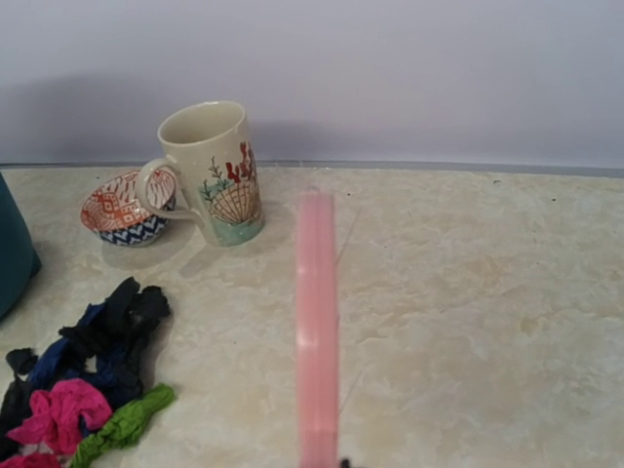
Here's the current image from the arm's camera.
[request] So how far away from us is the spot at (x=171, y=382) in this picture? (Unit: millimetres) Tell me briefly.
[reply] 422 millimeters.
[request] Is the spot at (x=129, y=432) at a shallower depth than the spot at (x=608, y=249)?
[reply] Yes
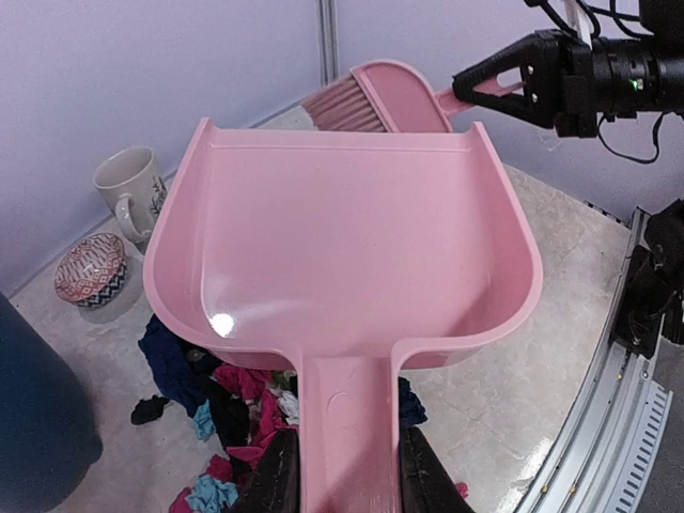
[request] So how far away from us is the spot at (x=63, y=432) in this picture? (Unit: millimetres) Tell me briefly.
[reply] 260 millimeters.
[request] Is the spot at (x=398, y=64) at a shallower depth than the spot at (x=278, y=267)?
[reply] No
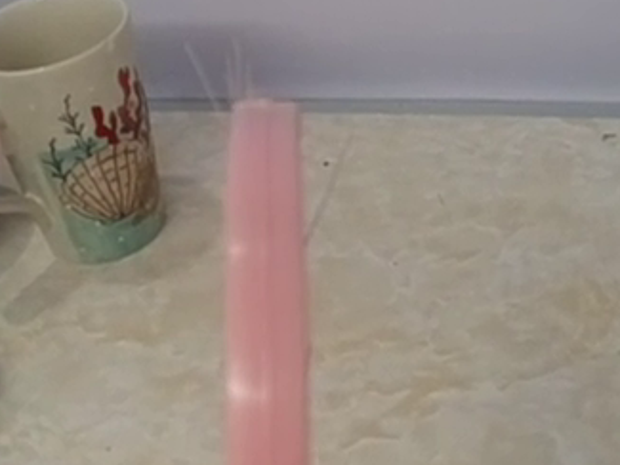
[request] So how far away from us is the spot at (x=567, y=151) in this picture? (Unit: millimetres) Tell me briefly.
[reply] 593 millimeters.
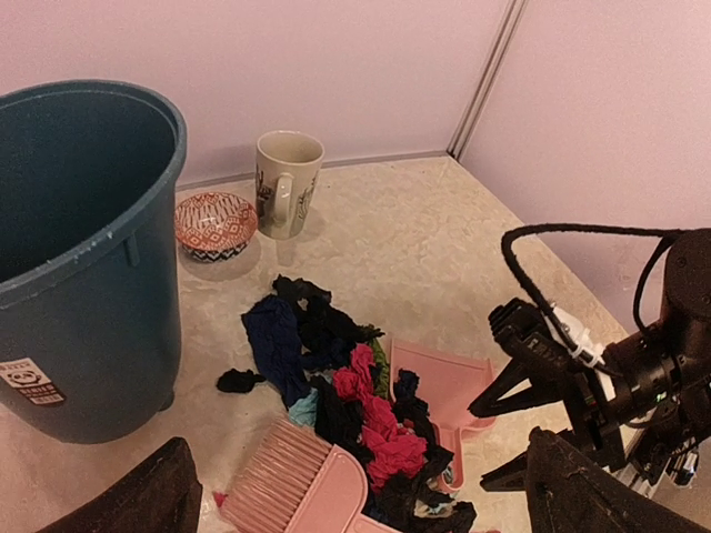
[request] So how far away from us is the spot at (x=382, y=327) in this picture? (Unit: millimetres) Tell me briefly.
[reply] 506 millimeters.
